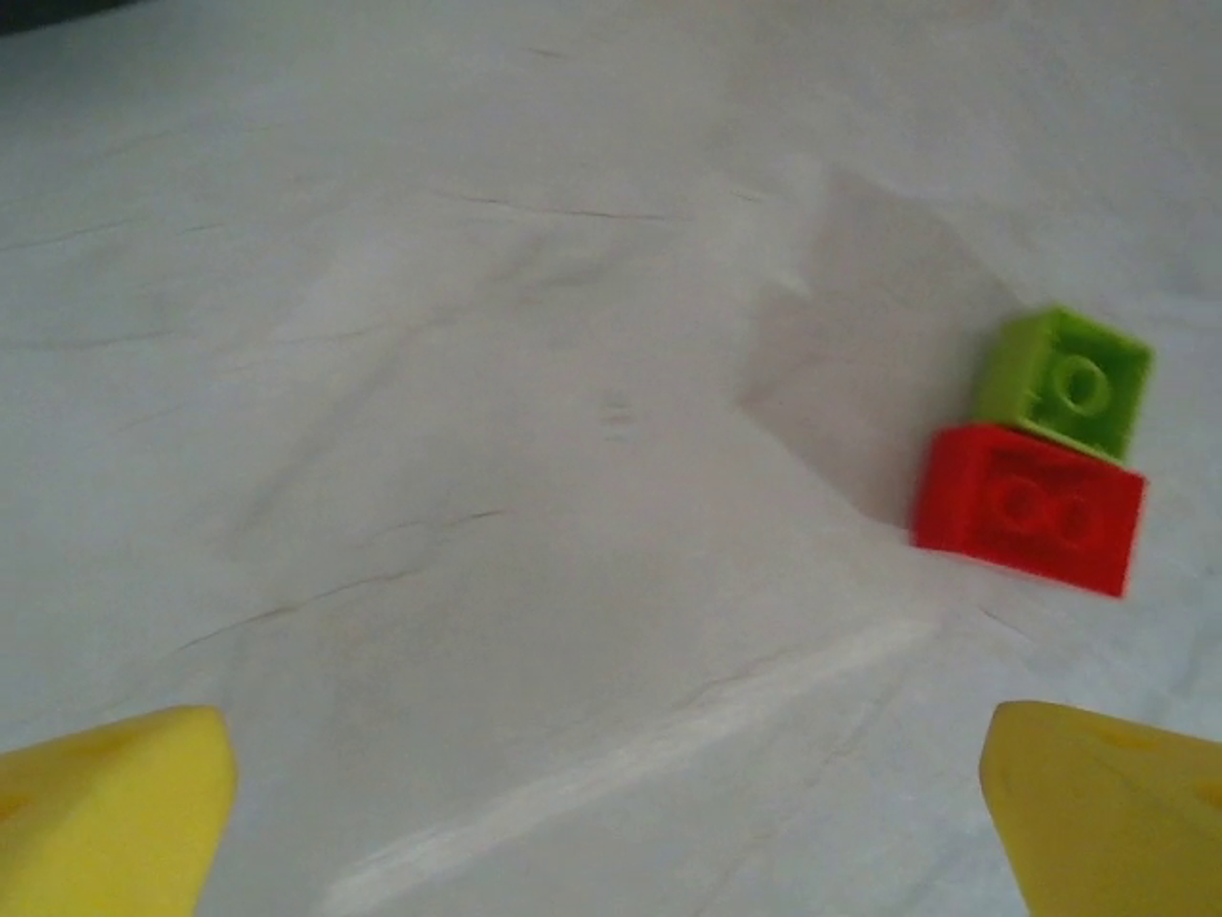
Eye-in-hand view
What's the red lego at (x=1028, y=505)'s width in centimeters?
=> 3.1
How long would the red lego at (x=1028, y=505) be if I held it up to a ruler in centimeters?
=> 5.1
